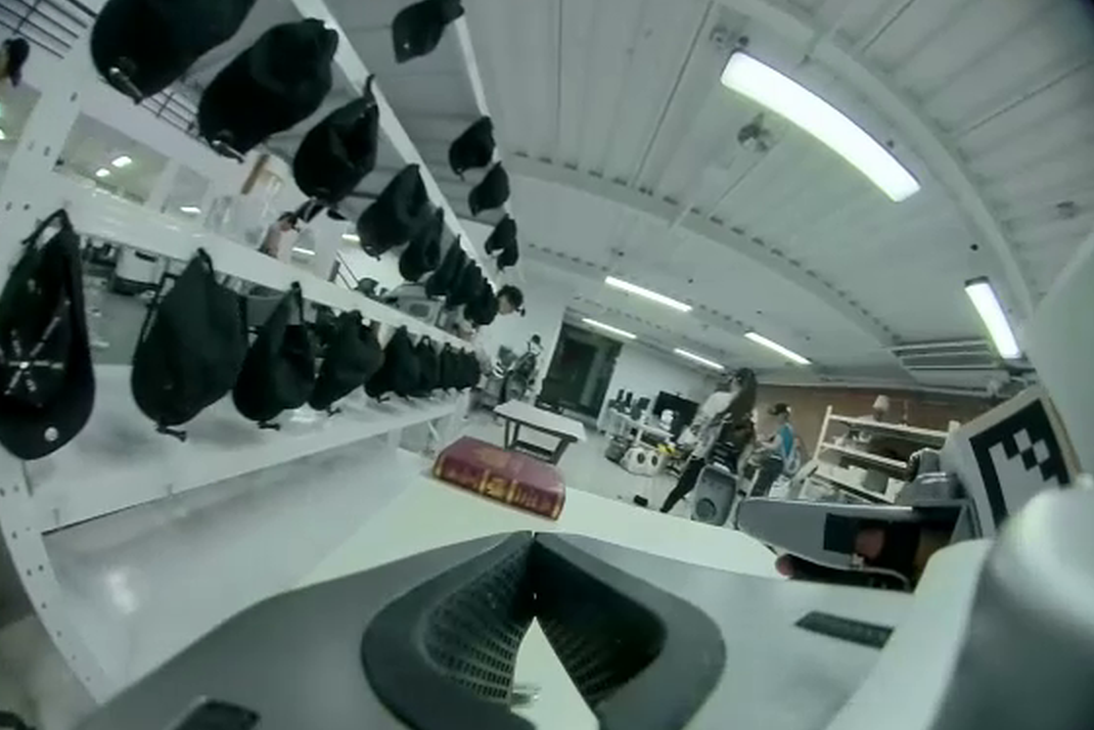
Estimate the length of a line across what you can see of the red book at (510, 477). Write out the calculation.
True size ≈ 21.2 cm
Endpoints: (441, 454), (564, 495)
Apparent size = √((564 − 441)² + (495 − 454)²) = 130 px
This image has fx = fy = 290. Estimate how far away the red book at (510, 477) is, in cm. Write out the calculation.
Depth = focal length × true size / apparent size = 290 × 21.2 / 130 = 47.3 cm
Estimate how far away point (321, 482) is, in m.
1.236
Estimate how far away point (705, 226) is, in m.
2.321
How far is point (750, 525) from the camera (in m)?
0.145
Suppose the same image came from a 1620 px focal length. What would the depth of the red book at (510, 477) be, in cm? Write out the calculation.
Depth = focal length × true size / apparent size = 1620 × 21.2 / 130 = 264.2 cm
